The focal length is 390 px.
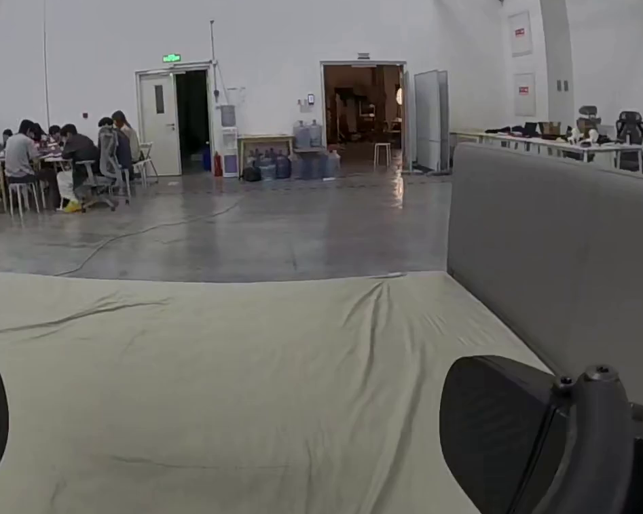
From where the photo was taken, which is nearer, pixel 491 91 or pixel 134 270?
pixel 134 270

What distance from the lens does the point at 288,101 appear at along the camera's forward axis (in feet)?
21.840

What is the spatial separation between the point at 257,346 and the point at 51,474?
634 millimetres

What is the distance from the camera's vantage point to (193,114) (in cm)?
690.6

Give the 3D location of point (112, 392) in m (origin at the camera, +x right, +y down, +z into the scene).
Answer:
(-0.477, 0.353, 0.816)

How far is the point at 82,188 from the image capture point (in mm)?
4176

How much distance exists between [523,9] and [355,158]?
4813mm

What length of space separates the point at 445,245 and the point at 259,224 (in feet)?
6.176

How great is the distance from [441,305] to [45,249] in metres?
3.331

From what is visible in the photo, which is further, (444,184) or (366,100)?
(366,100)

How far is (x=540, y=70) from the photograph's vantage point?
20.382ft

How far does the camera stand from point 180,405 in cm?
81.7

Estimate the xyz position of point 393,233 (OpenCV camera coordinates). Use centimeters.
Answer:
(70.0, -20.8, 375.1)

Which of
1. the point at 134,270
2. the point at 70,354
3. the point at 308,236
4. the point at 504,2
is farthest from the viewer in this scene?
the point at 504,2

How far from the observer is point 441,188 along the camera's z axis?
5.685 meters

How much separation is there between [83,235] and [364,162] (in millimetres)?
5918

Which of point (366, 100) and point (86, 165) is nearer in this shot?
point (86, 165)

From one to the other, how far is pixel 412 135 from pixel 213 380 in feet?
22.417

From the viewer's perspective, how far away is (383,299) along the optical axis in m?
1.361

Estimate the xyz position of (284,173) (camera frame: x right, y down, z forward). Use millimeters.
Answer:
(-607, -1403, 6430)

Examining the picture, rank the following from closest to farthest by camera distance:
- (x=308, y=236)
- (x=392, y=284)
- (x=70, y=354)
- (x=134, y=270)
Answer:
(x=70, y=354)
(x=392, y=284)
(x=134, y=270)
(x=308, y=236)

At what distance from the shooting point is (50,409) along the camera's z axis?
2.321ft

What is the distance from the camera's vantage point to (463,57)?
22.822 feet
